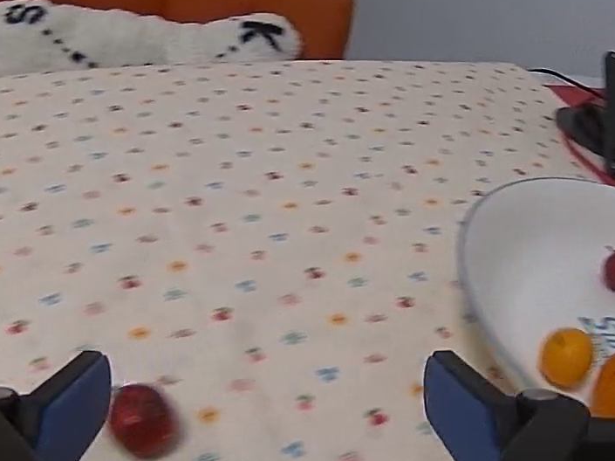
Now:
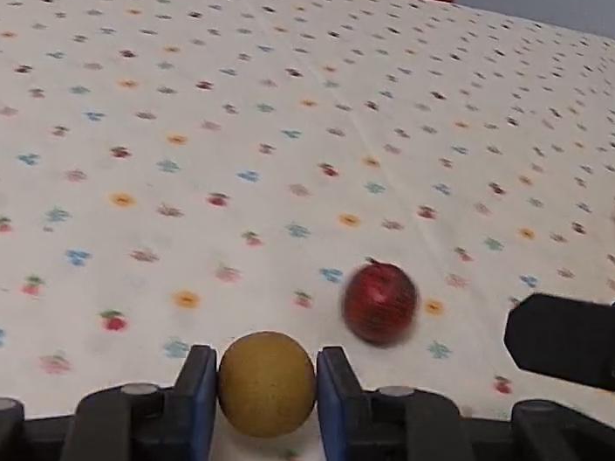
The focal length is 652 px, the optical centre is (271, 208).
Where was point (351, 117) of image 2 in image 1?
[170, 218]
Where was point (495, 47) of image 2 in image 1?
[359, 104]
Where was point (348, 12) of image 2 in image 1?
[199, 95]
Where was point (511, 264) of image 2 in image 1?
[311, 357]
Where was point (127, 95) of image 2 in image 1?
out of view
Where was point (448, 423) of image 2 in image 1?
on the gripper
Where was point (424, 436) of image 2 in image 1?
on the gripper
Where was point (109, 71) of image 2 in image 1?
out of view
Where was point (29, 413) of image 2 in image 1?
out of view
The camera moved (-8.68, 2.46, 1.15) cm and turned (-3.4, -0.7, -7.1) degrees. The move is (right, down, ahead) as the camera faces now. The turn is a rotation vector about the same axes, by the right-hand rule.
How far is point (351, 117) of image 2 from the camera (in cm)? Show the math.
Same point in image 1: (170, 218)
Lens distortion: small
With the camera's turn undone = (170, 218) rotated by (3.4, 0.7, 7.1) degrees = (180, 167)
Disparity in x = 180 − 351 = -171 px
Pixels from centre = 180 − 271 = -91 px
Depth = (focal length × move right − pixels from centre × move ahead) ÷ disparity = (652 × (-8.68) − (-91) × 1.15) ÷ (-171) = (-5659.36 − (-104.65)) ÷ (-171) = -5554.71 ÷ (-171) = 32.5 cm
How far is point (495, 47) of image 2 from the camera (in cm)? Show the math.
Same point in image 1: (359, 104)
Lens distortion: too large to triangulate
Depth by eye ≈ 45.8 cm
